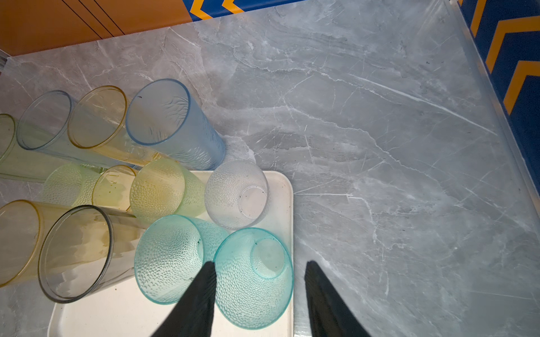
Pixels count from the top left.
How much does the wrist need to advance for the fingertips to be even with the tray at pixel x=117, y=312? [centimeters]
10.7 centimeters

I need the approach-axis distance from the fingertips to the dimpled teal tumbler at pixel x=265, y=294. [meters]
0.045 meters

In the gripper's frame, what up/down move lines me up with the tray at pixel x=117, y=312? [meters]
0.244 meters down

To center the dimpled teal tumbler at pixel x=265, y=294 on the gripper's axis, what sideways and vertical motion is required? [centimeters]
0.3 centimeters right / 9.4 centimeters down

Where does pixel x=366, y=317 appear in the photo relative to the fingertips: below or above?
below

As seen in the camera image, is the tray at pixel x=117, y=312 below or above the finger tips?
below

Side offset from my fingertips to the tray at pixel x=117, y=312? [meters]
0.228 meters left

